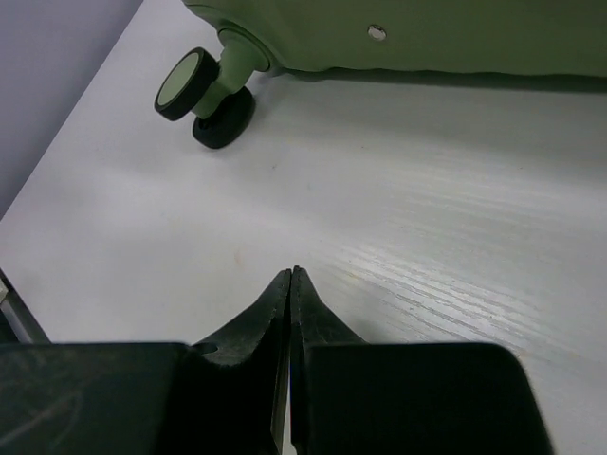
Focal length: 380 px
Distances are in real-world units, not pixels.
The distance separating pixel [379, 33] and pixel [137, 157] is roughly 0.23 meters.
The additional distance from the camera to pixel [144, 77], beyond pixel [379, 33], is 0.22 meters.
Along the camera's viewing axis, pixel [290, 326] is 0.09 meters out.
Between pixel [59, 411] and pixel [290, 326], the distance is 0.07 meters.
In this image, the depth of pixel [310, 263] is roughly 0.18 meters.
